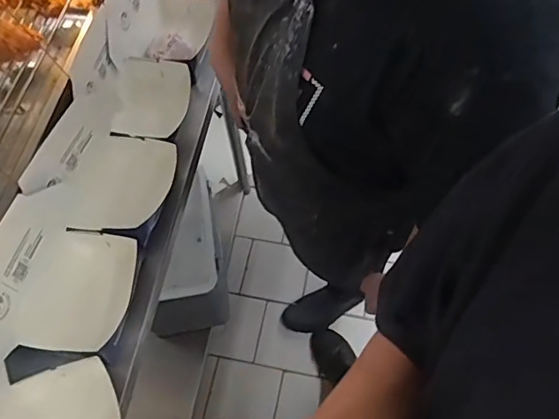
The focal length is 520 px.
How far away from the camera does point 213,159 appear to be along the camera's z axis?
1.541 m

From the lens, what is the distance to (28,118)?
2.497ft

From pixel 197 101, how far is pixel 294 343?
0.810 meters

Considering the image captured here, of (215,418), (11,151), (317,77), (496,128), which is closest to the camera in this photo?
(496,128)

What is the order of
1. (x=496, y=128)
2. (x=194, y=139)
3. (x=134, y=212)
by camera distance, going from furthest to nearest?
(x=194, y=139) → (x=134, y=212) → (x=496, y=128)

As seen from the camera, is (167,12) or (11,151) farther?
(167,12)

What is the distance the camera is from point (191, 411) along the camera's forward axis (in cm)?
152.1

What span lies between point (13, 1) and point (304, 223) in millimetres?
614

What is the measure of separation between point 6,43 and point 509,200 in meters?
0.780

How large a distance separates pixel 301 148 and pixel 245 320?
1017mm

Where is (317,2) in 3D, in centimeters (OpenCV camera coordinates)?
(3.4, -18.6, 46.2)

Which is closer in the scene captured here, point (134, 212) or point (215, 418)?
point (134, 212)

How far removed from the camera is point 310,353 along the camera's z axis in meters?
1.489

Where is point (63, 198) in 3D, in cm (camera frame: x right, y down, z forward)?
(-31.6, -1.6, 75.4)

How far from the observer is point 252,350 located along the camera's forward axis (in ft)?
4.925

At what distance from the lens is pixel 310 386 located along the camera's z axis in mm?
1452

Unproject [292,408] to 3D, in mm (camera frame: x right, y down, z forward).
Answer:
(36, 554, 1436)

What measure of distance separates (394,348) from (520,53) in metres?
0.254

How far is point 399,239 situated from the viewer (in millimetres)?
851

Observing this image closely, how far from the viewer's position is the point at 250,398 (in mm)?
1448

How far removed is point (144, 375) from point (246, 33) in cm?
113.8

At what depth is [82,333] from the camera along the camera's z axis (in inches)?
30.68

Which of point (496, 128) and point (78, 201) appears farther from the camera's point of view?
point (78, 201)
